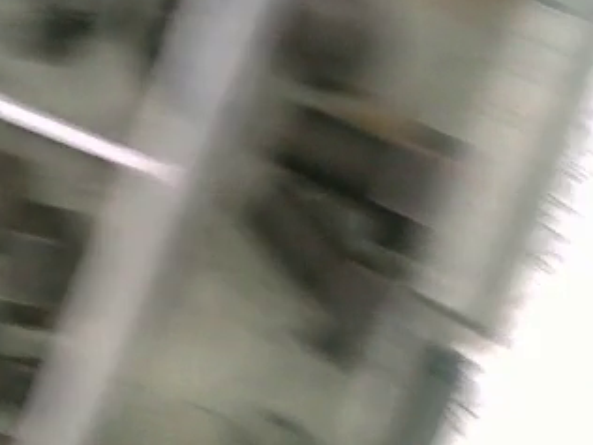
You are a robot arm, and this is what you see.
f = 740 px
**Estimate the real-world distance between the box located at <201, 98> and the spot at <12, 124>. In centimeters, please.**
4.5

**Which of these two is further from the camera: the box located at <201, 98>, the spot at <434, 400>?**
box located at <201, 98>

**How much distance separates the camera from the spot at <201, 70>, in centimeters?**
17.2

**What is the distance between the camera and the spot at <250, 348>, in centimeters?**
17.1

**Distance of the spot at <404, 196> from the lens, in centimeters?**
17.3

**Distance, the spot at <235, 248> to the spot at <201, 70>, in centimeters?**
4.2

